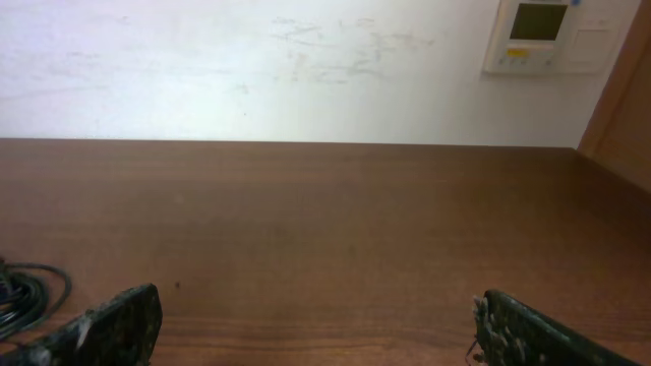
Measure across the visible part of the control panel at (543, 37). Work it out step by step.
Actual span ~ 21.5 cm
Edge pixels: (491, 37), (616, 37)
Span in pixels = 616 - 491 = 125 px
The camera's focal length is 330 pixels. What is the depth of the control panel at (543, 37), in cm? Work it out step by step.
Depth = focal length * actual span / span in pixels = 330 * 21.5 / 125 = 56.8 cm
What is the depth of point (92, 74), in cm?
54.3
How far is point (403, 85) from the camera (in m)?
0.581
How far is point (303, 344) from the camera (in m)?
0.264
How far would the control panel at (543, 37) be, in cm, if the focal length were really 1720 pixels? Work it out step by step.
Depth = focal length * actual span / span in pixels = 1720 * 21.5 / 125 = 295.8 cm
